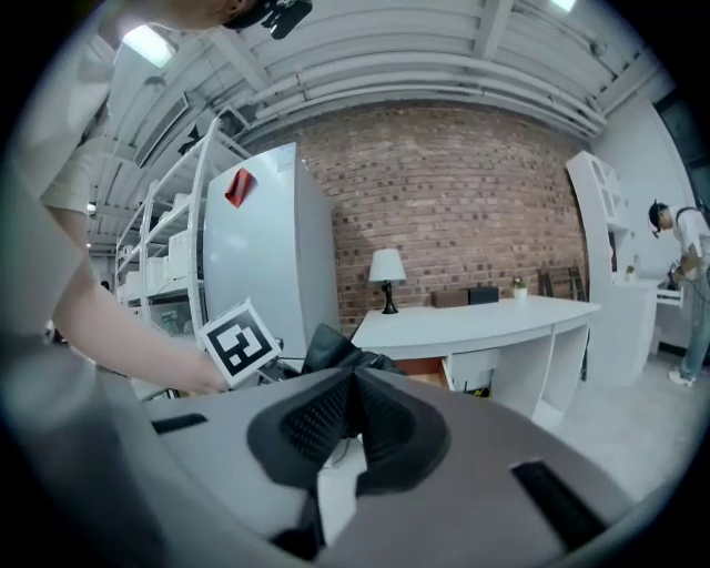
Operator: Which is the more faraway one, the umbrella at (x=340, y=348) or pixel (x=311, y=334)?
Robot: Pixel (x=311, y=334)
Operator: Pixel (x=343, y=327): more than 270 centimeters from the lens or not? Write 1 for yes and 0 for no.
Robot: 0
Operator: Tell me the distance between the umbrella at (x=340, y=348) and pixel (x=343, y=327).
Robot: 96.3 centimeters
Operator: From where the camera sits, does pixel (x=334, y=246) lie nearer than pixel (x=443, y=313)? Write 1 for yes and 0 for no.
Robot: 0
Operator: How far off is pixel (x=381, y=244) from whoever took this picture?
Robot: 108.5 centimeters
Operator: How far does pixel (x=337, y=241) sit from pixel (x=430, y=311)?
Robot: 75.0 centimeters
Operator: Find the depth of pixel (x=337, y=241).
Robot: 113.1 centimeters
